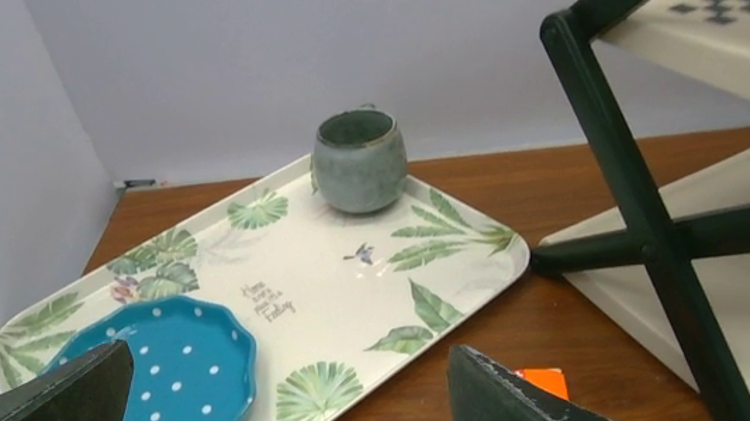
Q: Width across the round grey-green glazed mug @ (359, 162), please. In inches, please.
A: 4 in
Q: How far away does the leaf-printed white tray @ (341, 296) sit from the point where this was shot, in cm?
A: 50 cm
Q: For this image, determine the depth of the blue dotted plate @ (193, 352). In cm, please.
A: 46 cm
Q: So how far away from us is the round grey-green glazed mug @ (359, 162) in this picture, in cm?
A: 52 cm
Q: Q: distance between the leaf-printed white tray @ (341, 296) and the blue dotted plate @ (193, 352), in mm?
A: 139 mm
